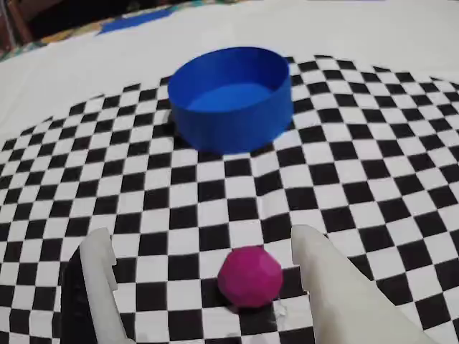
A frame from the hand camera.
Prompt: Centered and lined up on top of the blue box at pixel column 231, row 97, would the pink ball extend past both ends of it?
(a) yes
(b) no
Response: (b)

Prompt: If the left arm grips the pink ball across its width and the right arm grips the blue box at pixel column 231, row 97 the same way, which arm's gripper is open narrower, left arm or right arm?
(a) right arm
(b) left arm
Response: (b)

